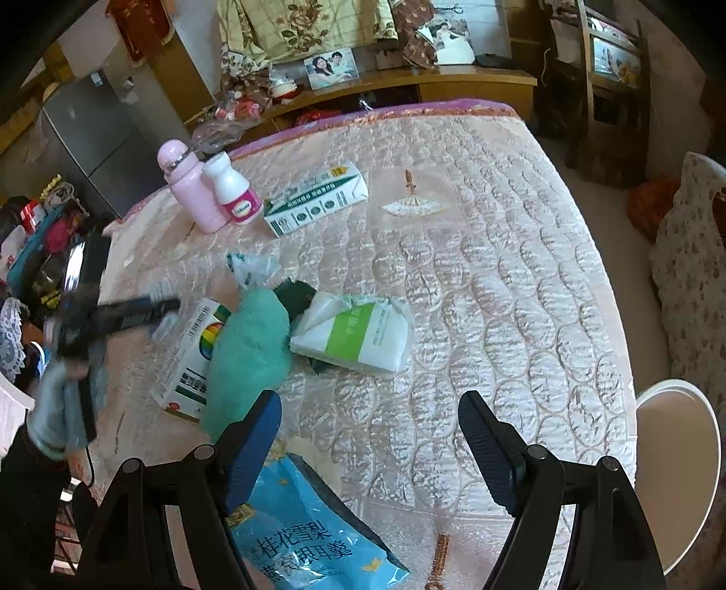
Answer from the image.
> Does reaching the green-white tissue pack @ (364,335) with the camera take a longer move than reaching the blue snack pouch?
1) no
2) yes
2
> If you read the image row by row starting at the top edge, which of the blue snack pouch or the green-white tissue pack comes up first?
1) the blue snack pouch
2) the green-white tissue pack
2
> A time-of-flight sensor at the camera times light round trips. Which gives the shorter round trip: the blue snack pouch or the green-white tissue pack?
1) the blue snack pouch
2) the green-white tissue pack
1
